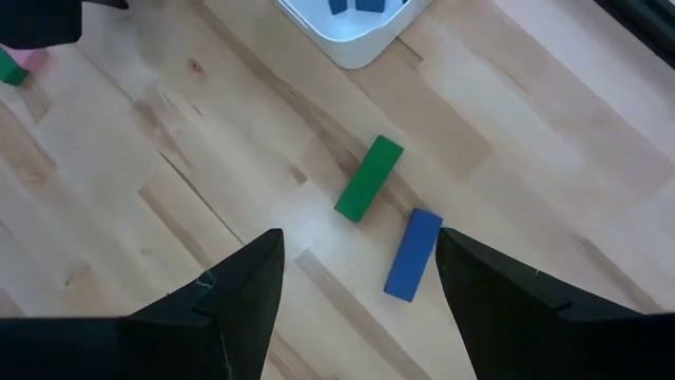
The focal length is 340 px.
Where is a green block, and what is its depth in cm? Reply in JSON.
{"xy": [357, 196], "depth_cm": 28.9}
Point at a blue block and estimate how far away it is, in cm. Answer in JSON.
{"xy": [420, 236], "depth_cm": 28.1}
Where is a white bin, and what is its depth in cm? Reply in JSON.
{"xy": [373, 30], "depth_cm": 23.1}
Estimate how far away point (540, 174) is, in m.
0.282
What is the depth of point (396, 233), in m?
0.298
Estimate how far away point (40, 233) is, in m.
0.346
